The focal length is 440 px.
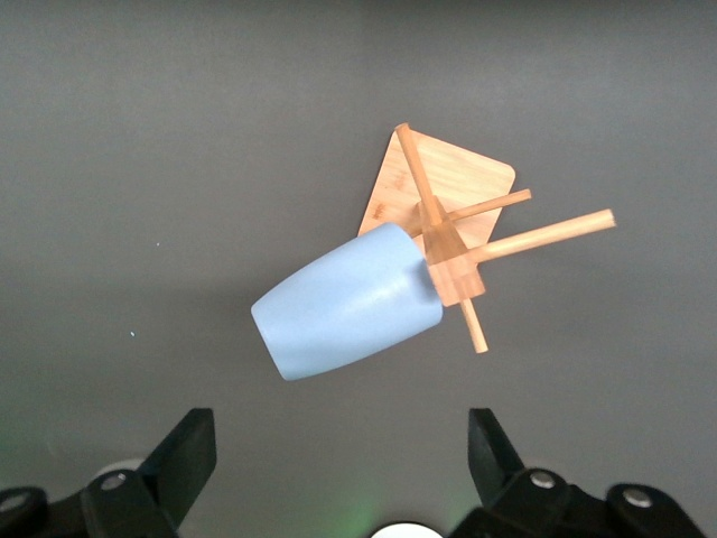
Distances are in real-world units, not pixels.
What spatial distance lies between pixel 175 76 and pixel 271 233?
0.775 ft

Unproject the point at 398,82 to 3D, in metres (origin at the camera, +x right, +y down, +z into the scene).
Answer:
(0.045, -0.231, 0.530)

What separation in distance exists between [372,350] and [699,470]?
24.41 inches

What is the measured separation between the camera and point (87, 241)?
2.057 ft

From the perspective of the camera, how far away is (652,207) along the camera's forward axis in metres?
0.532

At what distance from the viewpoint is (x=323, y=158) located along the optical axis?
1.845 ft

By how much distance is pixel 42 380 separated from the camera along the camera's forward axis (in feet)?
2.273

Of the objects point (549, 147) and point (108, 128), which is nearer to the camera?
point (549, 147)

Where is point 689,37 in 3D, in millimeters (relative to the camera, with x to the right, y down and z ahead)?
(369, -263, 485)

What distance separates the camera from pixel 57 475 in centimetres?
73.5

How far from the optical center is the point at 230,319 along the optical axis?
2.071 ft

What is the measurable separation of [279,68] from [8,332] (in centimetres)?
59.0

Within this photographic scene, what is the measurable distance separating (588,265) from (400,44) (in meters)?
0.364

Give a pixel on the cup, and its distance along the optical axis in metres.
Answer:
[348,302], 0.256 metres

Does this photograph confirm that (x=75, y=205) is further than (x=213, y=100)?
Yes

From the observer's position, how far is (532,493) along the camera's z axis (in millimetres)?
100

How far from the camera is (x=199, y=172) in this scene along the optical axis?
58.4 centimetres

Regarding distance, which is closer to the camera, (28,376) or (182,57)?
(182,57)
